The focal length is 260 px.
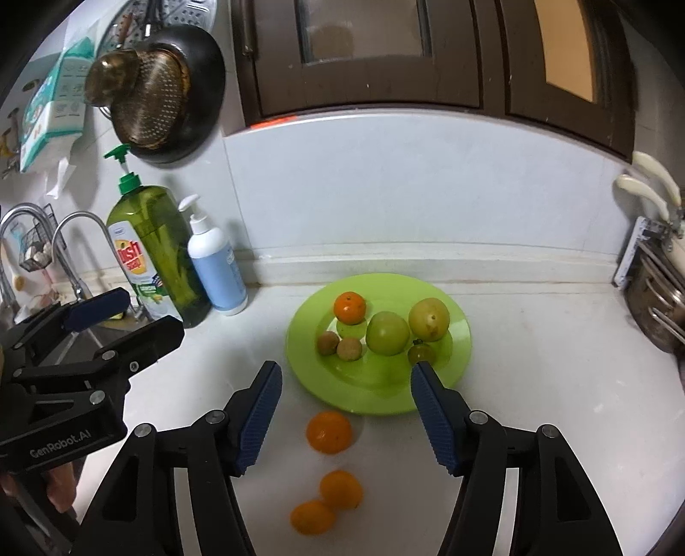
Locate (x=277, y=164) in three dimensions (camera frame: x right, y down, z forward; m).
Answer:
(-0.092, -0.175, 0.317)

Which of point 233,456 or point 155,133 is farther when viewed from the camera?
point 155,133

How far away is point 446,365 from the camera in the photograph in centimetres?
26.2

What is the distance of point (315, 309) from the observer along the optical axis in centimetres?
34.9

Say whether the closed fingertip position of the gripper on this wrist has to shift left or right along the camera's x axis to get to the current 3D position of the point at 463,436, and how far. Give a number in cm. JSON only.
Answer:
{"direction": "right", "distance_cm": 3.6}

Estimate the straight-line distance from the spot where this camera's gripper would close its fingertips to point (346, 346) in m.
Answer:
0.16

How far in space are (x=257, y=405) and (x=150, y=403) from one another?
0.30 m

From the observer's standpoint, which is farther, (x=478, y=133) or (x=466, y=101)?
(x=466, y=101)

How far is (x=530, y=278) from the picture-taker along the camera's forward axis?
36.9 centimetres

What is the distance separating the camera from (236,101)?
0.975ft

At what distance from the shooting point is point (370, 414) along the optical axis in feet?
0.75

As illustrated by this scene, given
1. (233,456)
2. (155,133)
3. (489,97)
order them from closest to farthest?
1. (233,456)
2. (155,133)
3. (489,97)

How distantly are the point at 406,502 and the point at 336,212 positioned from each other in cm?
35.6

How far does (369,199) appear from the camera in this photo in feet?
1.12

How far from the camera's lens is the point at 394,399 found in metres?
0.24

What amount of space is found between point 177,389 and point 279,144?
34.7cm

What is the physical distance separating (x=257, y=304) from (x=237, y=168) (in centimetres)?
20.9

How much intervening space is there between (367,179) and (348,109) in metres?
0.12

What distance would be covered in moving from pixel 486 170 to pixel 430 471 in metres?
0.36

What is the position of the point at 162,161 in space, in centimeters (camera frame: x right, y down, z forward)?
(-28.1, -20.4, 29.5)

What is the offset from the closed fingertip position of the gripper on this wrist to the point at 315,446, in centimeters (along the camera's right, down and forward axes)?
(-2.8, 9.7, 7.3)

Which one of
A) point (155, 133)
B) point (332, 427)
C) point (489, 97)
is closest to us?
point (332, 427)

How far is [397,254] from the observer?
38.2cm

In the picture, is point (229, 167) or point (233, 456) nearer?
point (233, 456)

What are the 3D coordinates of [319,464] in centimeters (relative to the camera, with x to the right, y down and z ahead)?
(-2.5, 15.9, 20.8)

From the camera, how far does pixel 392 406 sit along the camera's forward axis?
0.23 meters

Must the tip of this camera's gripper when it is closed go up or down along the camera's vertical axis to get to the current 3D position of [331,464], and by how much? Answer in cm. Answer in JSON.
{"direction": "down", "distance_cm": 12.1}
